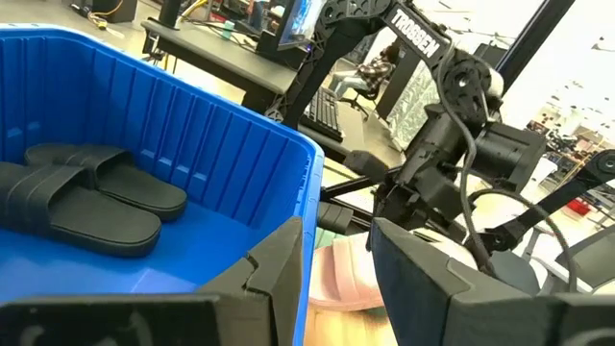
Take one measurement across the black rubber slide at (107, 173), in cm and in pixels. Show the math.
Physical span: about 7.3 cm
Edges: (100, 191), (118, 148)
Apparent span = sqrt((118 - 100)^2 + (191 - 148)^2) = 47 px
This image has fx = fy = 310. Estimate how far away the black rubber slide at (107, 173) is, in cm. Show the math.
Depth = focal length * physical span / apparent span = 310 * 7.3 / 47 = 48.1 cm
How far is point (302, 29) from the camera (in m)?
0.974
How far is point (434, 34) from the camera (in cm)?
41.5
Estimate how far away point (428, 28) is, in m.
0.421
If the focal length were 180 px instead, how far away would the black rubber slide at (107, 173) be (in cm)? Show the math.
Depth = focal length * physical span / apparent span = 180 * 7.3 / 47 = 28.0 cm
